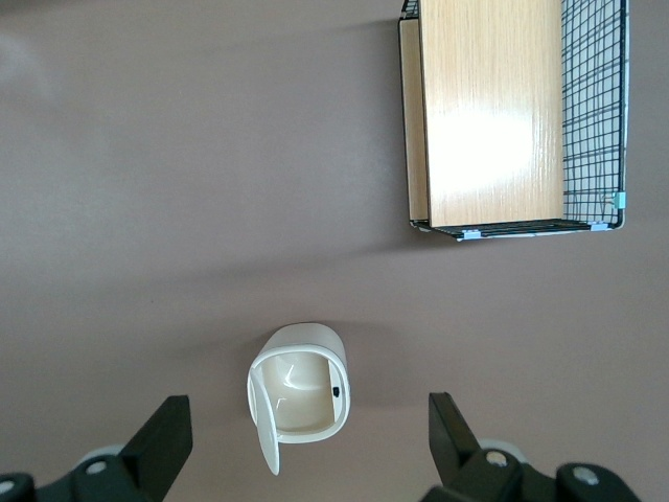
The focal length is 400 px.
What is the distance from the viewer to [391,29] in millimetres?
596

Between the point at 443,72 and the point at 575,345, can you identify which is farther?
the point at 575,345

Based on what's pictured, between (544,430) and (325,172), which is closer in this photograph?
(325,172)

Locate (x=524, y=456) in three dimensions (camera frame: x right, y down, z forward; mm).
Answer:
(313, 346, 674)

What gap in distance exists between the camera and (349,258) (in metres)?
0.638

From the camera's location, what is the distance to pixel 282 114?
613 mm

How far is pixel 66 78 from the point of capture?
610mm

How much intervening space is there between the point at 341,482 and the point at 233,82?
67.7 centimetres

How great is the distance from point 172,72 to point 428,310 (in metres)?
0.539

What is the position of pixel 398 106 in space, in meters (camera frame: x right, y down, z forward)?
(0.090, -0.221, 0.609)

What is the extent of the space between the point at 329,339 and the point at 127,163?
41.5cm

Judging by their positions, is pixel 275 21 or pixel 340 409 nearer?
pixel 340 409

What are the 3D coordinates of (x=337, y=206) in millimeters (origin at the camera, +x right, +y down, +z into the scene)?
(-3, -70, 628)

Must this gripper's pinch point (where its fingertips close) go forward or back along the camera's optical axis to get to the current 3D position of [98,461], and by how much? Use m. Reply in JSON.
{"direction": "back", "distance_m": 0.059}

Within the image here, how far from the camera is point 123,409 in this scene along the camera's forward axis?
2.207 ft

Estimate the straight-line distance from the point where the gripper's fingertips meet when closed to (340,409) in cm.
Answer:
39.9

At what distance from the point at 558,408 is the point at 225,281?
58.7cm

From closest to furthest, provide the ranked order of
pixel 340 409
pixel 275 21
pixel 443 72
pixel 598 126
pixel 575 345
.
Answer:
pixel 598 126 → pixel 443 72 → pixel 340 409 → pixel 275 21 → pixel 575 345

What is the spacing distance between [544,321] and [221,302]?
1.712ft

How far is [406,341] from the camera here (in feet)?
2.141

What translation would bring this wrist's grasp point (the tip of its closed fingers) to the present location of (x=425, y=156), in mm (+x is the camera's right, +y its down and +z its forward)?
(112, -166, 320)

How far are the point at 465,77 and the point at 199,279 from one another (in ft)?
1.576

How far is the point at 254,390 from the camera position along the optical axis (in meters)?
0.523

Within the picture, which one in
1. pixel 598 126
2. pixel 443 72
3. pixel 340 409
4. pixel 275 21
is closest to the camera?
pixel 598 126

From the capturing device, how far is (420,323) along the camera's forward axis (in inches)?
25.53

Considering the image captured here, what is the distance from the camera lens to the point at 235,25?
0.598m

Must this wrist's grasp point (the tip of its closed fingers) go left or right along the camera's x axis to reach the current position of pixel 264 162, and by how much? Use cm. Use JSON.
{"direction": "left", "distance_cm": 10.4}
